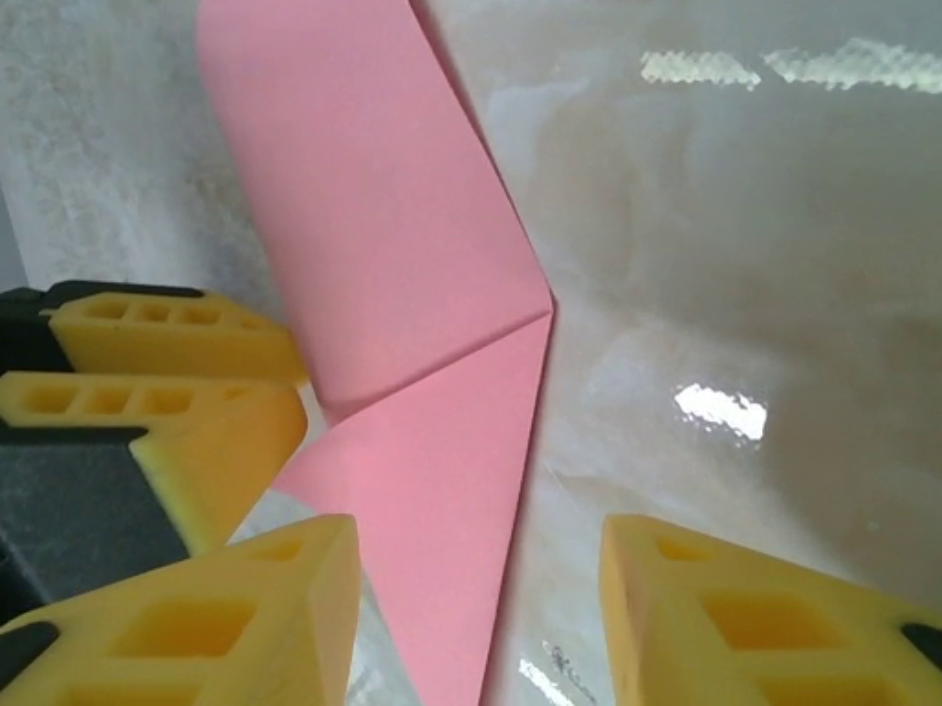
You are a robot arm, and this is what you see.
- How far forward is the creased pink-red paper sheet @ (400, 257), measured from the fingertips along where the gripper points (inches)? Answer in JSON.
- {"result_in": 2.6}
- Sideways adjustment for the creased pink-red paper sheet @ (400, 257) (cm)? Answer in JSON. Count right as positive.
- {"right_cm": -1.6}
